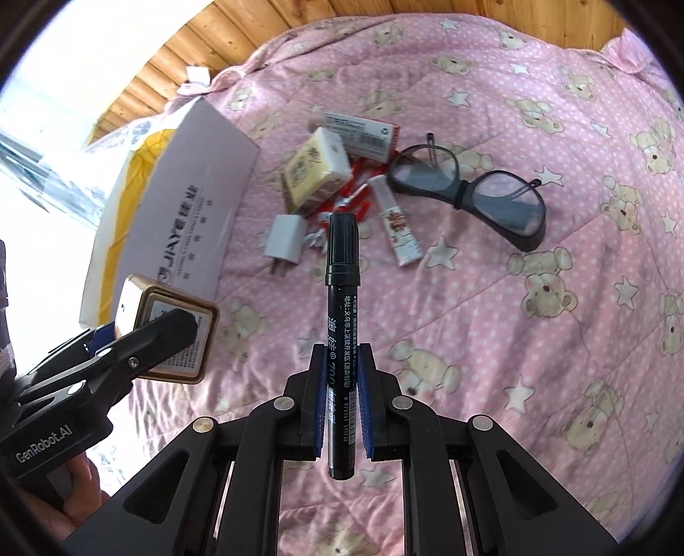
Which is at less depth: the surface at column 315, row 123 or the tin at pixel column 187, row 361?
the tin at pixel column 187, row 361
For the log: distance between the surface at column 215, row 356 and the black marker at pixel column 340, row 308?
~21.6 cm
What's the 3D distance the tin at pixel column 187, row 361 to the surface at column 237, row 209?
~23.3 cm
